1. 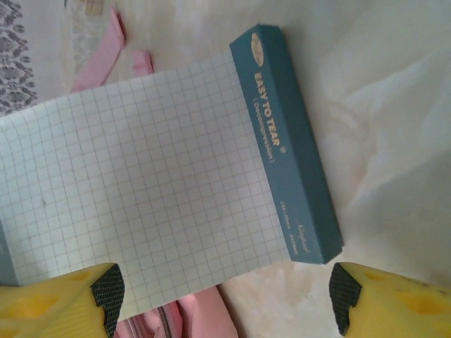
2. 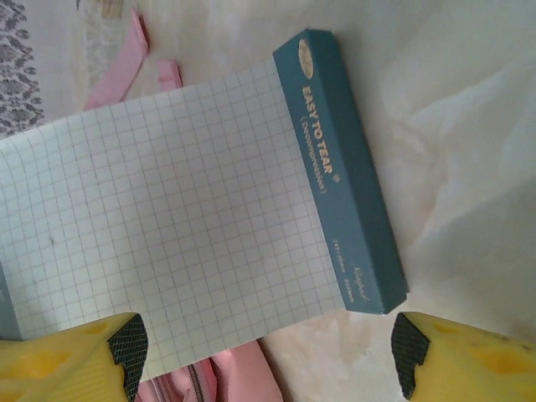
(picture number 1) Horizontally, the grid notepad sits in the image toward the left.
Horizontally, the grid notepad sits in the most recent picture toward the left.
